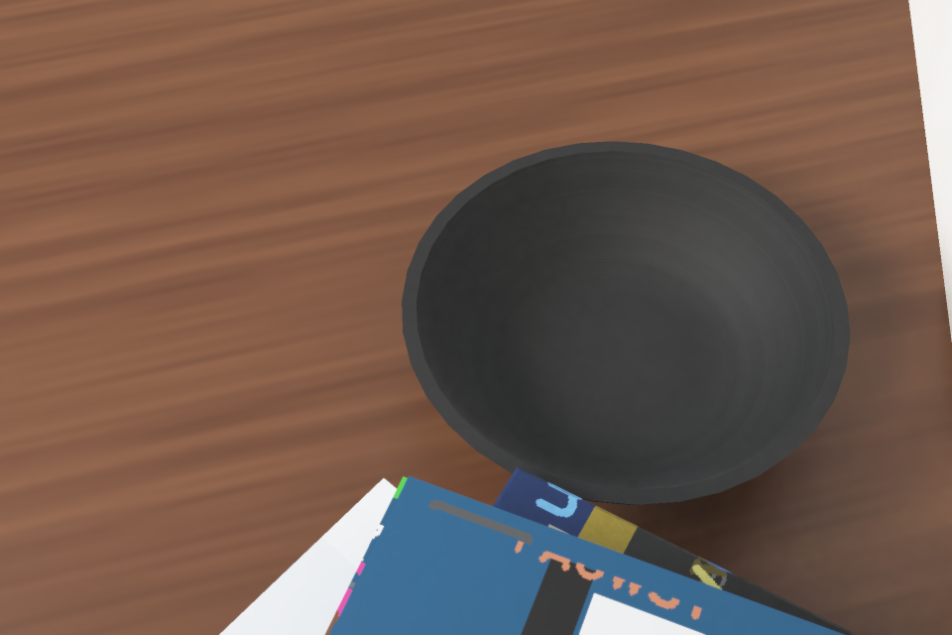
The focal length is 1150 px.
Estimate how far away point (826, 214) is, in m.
0.277
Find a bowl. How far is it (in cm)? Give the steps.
Location: (626, 321)
Edges: (417, 248), (835, 395)
Span in pixels = √((835 - 417)² + (395 - 248)²) = 443 px
Real span ≈ 8.9 cm
Depth = focal length × real span / span in pixels = 1150 × 8.9 / 443 = 23.1 cm
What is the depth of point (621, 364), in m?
0.249
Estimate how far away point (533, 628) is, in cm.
15.7
